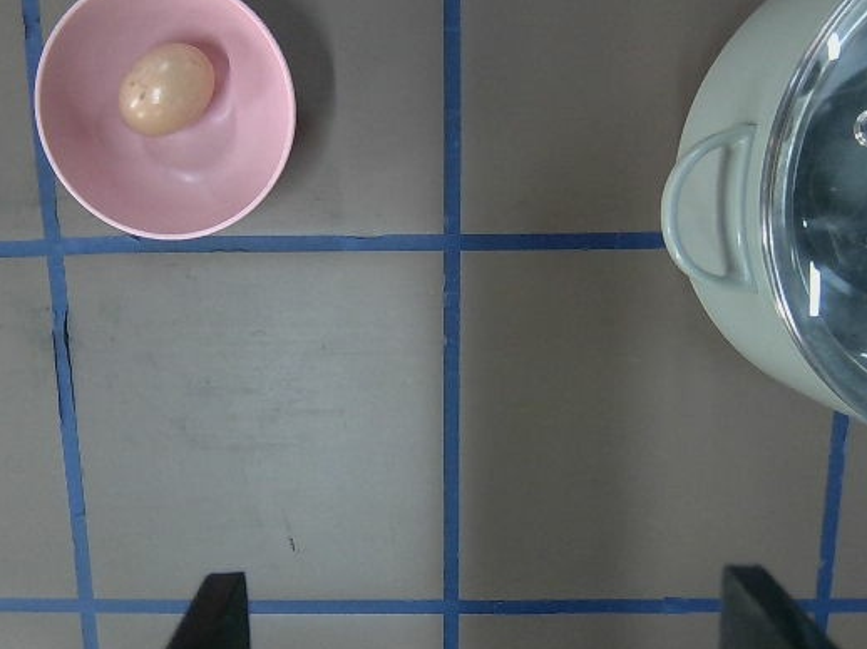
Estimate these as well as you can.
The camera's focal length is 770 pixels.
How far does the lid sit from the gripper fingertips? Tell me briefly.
I'd put it at 36.0 cm.
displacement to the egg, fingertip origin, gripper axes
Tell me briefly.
Travel 15.1 cm to the left, 15.0 cm up and 28.3 cm forward.
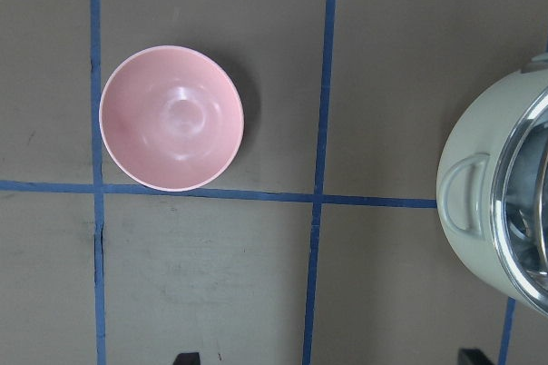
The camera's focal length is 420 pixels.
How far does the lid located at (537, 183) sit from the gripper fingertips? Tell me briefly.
I'd put it at 26.6 cm.
